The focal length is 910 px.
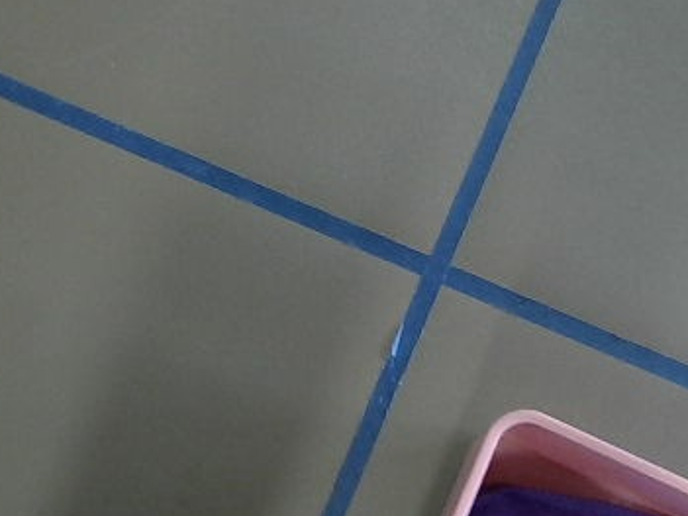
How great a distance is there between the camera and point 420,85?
435 millimetres

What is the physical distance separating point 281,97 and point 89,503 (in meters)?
0.204

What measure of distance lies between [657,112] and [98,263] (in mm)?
274

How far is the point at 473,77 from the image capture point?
1.427 ft

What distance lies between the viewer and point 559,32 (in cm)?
43.8

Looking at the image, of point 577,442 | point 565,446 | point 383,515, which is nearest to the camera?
point 577,442

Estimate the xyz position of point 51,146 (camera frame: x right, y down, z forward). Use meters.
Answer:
(-0.135, -0.052, 0.434)

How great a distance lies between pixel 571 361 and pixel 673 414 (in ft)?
0.174

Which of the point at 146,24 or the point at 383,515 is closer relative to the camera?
the point at 383,515

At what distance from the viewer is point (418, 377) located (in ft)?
1.356

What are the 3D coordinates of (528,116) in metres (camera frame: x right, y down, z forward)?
(0.089, -0.068, 0.431)

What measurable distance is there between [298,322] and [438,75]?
136 mm

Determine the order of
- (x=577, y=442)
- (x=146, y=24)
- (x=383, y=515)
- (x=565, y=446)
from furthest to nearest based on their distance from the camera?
1. (x=146, y=24)
2. (x=383, y=515)
3. (x=565, y=446)
4. (x=577, y=442)

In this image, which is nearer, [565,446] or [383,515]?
[565,446]

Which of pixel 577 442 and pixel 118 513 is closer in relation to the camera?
pixel 577 442

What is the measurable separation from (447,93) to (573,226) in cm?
8.8

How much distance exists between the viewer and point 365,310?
16.48 inches

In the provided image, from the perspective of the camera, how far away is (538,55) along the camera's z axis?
17.16 inches

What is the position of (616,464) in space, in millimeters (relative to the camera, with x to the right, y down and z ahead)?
(97, 73, 316)

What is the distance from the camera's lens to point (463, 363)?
0.414 m

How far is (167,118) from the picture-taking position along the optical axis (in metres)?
0.435

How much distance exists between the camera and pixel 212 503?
16.03 inches

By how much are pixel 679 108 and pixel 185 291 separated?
25.1cm
